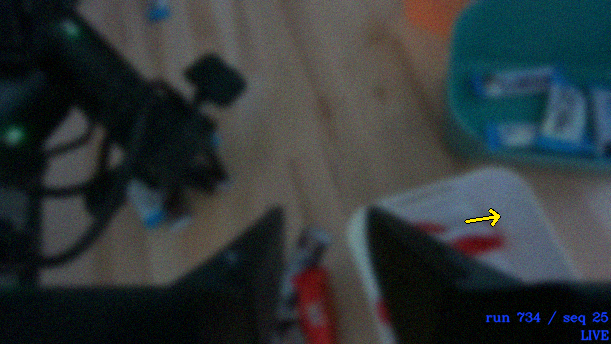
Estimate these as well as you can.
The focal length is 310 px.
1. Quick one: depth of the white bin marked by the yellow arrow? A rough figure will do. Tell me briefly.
27 cm, roughly.
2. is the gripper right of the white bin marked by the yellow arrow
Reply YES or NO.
NO
